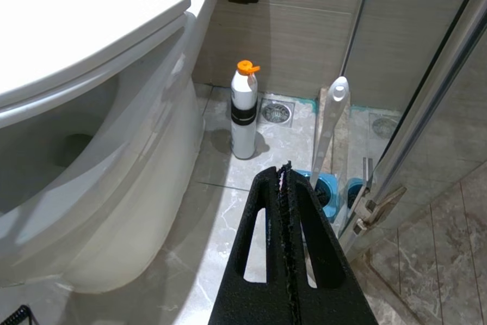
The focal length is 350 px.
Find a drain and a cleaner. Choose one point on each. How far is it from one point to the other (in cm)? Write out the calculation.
Drain: pixel (276, 112), depth ≈ 104.1 cm
Cleaner: pixel (244, 82), depth ≈ 73.7 cm
Offset in the image plane ≈ 9.4 cm
Depth offset = 104.1 - 73.7 = 30.4 cm
Distance = √(offset in the image plane² + depth offset²) = √(9.4² + 30.4²) = 31.8 cm
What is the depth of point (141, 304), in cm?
72.7
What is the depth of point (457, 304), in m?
0.718
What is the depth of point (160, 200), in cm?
75.9
